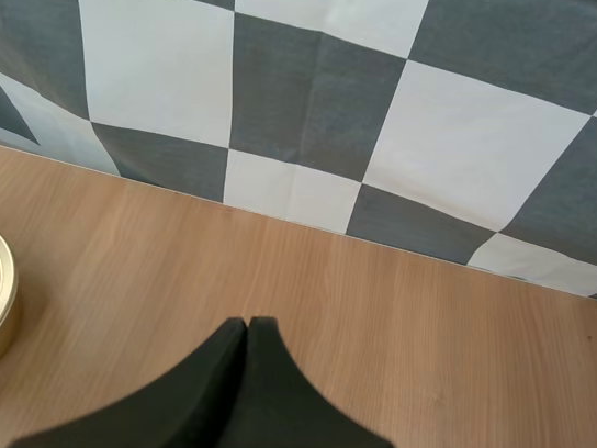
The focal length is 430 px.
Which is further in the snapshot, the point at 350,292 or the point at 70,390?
the point at 350,292

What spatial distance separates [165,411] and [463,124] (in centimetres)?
38.3

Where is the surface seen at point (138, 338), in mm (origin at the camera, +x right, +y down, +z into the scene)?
(-163, 117, 434)

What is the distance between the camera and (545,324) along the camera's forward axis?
502 millimetres

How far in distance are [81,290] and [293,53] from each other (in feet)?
1.075

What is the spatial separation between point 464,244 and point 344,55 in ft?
0.866

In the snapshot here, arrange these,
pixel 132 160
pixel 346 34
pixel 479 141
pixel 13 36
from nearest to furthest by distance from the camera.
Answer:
pixel 346 34
pixel 479 141
pixel 13 36
pixel 132 160

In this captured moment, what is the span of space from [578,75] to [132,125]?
436mm

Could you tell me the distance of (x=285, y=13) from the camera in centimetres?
36.0

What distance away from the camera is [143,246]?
1.607 ft

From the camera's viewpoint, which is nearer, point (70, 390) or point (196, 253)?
point (70, 390)

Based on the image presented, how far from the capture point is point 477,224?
0.469m

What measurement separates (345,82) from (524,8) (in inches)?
5.99

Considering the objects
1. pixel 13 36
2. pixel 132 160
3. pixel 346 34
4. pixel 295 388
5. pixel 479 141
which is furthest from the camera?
pixel 132 160

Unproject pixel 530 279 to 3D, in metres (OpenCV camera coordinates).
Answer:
(0.286, 0.068, 0.522)

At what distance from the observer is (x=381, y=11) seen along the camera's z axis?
338 millimetres

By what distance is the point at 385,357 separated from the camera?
0.458 metres

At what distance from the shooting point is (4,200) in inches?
19.54

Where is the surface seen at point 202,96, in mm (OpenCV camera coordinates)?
(-100, -134, 442)

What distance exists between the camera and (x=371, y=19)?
34.5 cm

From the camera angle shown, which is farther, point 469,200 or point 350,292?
point 350,292

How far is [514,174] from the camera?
405 mm
